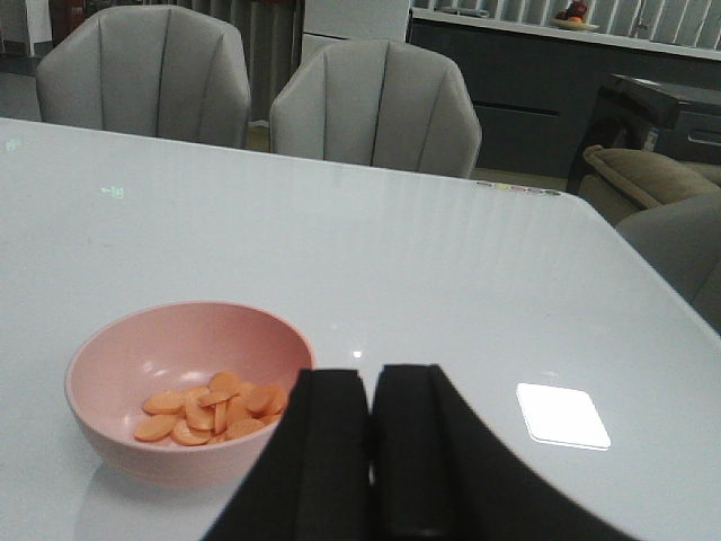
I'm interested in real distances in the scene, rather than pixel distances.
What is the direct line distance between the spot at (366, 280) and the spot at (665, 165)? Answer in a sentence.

The Euclidean distance from the spot at (366, 280) to the spot at (665, 165) measures 4.0 feet.

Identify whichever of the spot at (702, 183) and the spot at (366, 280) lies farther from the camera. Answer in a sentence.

Of the spot at (702, 183) and the spot at (366, 280), the one sitting further away is the spot at (702, 183).

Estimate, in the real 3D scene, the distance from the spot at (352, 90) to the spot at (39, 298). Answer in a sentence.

A string stretched from the spot at (352, 90) to the spot at (39, 298) would measure 3.3 feet.

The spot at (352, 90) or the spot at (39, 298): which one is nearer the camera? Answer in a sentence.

Between the spot at (39, 298) and the spot at (352, 90), the nearer to the camera turns out to be the spot at (39, 298).

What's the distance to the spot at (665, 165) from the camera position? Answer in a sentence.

From the viewpoint of this photo, the spot at (665, 165) is 4.8 feet away.

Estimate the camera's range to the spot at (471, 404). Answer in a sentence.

Looking through the camera, the spot at (471, 404) is about 1.3 feet away.

